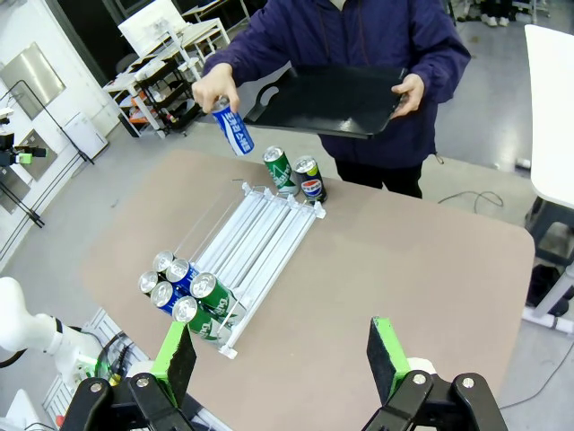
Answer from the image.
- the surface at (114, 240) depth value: 96.3 centimetres.
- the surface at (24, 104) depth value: 263.4 centimetres.
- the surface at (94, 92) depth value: 329.7 centimetres.
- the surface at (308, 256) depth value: 68.6 centimetres.
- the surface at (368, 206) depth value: 71.0 centimetres.
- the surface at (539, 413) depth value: 90.2 centimetres.
